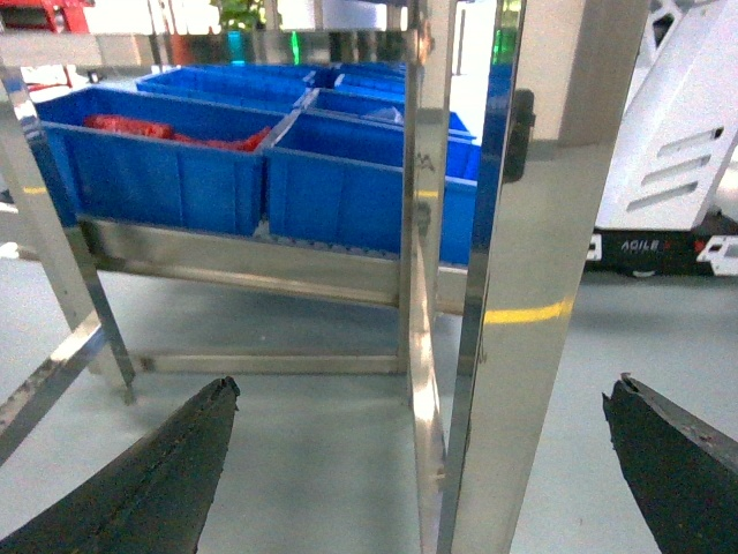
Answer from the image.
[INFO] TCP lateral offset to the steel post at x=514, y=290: right by 0.046 m
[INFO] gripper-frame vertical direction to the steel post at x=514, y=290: down
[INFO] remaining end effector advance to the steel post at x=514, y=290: 0.086 m
